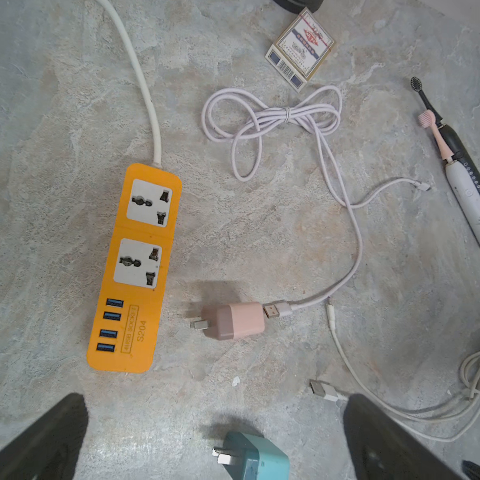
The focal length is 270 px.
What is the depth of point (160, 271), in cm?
21.9
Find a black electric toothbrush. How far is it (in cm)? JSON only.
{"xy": [449, 134], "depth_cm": 40.5}
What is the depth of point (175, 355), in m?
0.239
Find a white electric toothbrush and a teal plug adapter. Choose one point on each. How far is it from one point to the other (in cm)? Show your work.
White electric toothbrush: at (479, 219), depth ≈ 40.2 cm
Teal plug adapter: at (252, 458), depth ≈ 21.0 cm
Difference across the image ≈ 41.1 cm
Depth difference = 40.2 − 21.0 = 19.2 cm
Straight-line distance = √(difference across the image² + depth difference²) = √(41.1² + 19.2²) = 45.4 cm
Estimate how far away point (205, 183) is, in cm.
27.4
